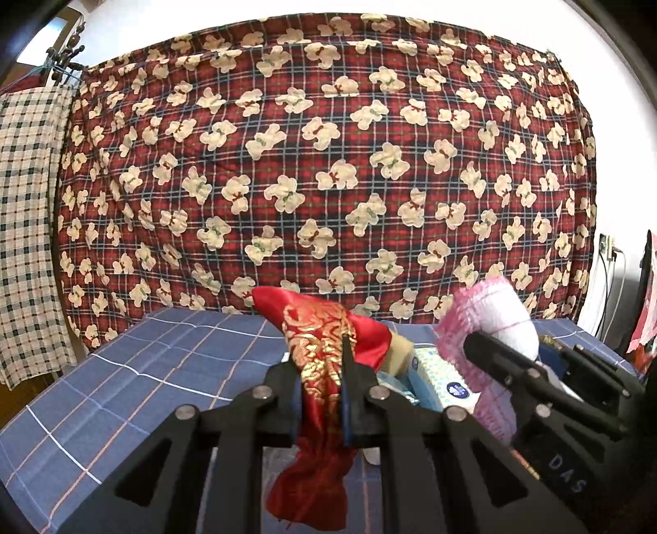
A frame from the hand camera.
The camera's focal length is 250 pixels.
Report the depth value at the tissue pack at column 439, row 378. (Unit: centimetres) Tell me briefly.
25.1cm or so.

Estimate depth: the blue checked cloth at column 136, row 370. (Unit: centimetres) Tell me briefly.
Maybe 29.1cm.

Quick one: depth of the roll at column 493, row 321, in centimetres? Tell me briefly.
Estimated at 11.2cm.

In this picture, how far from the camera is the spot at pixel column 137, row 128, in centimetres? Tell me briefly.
Looks like 40.5cm.

